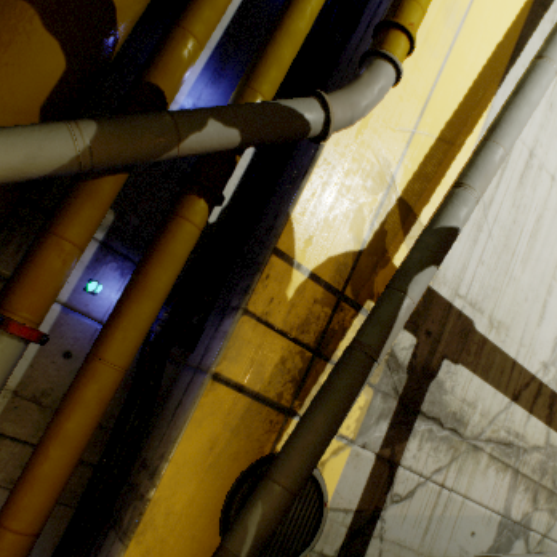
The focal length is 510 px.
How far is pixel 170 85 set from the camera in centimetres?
327

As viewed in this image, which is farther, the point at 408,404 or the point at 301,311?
the point at 408,404

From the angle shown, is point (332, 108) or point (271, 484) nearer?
point (271, 484)

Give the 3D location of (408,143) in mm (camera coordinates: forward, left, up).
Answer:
(4183, -1072, 1085)

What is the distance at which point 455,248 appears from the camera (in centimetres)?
444

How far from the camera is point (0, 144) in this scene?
240 cm

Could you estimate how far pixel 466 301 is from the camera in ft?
14.8

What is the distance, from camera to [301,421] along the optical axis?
10.5 ft

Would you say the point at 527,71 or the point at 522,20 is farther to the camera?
the point at 522,20

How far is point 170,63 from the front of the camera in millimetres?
3259

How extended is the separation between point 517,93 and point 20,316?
3.97 meters

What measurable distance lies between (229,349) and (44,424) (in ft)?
4.00

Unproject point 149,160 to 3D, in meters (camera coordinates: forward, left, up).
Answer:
(2.82, 0.67, 0.61)

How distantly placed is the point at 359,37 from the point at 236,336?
2.69 meters

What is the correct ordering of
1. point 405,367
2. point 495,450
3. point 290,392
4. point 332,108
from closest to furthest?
point 332,108, point 290,392, point 405,367, point 495,450

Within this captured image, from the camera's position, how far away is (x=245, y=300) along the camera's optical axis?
3.42 meters

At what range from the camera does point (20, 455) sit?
3.13 metres

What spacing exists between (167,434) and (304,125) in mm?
2133

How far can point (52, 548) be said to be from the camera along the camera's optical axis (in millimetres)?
3193

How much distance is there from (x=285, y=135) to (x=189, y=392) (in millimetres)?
1739

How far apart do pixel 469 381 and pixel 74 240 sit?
3.45 m

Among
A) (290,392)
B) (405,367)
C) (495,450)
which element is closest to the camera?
(290,392)

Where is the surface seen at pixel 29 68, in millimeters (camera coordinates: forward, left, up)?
(2616, 1180, 996)
